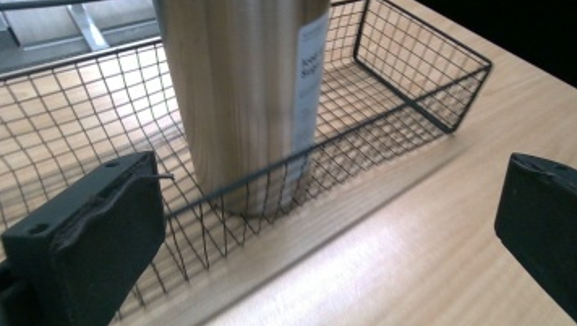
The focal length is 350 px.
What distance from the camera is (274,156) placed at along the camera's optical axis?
0.21 meters

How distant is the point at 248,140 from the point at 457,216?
17.7cm

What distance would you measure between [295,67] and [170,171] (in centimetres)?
15.1

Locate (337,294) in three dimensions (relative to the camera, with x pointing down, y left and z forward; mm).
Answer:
(84, -32, 221)

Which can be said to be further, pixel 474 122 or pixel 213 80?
pixel 474 122

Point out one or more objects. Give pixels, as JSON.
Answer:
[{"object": "steel tumbler", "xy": [248, 81]}]

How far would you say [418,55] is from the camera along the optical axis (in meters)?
0.42

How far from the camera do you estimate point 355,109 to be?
0.35m

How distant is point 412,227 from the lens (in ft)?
0.84

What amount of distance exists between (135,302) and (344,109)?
0.24 m

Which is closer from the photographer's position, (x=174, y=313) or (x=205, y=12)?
(x=205, y=12)

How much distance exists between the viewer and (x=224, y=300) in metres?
0.21

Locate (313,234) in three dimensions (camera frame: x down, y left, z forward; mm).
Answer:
(51, -18, 249)

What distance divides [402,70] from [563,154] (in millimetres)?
181

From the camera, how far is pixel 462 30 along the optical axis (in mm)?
478

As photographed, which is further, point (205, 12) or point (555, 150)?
point (555, 150)

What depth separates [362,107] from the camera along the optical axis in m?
0.35

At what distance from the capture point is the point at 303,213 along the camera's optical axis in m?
0.26
